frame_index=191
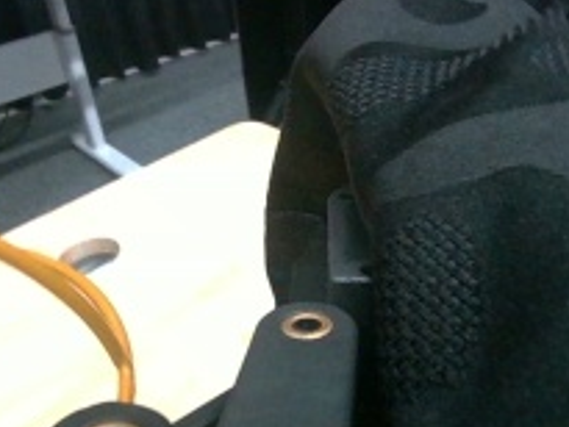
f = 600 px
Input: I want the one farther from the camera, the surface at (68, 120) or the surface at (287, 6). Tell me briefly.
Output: The surface at (68, 120) is further away.
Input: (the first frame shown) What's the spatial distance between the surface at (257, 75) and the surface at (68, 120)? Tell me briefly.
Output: About 886 mm, straight-line.
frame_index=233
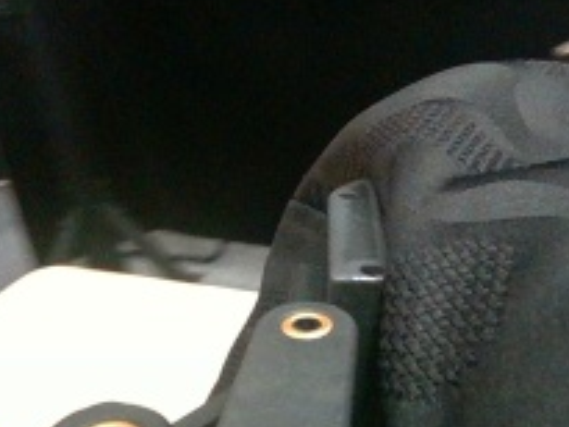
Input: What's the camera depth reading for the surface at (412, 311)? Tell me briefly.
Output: 77 mm.
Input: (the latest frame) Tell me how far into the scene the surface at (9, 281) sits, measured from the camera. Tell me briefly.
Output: It's 1937 mm away.
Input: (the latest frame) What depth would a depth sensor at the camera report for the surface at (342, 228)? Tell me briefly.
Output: About 93 mm.
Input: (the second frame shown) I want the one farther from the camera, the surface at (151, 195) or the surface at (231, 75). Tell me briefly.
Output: The surface at (151, 195) is further.
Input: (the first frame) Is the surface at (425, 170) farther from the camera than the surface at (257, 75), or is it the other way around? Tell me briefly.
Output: The surface at (257, 75).
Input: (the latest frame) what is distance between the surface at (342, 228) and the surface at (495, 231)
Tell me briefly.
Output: Approximately 24 mm.
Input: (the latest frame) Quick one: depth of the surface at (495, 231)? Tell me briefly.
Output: About 77 mm.
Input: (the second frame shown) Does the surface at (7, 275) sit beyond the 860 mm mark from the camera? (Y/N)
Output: Y
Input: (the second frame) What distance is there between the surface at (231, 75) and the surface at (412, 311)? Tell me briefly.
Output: I get 1460 mm.
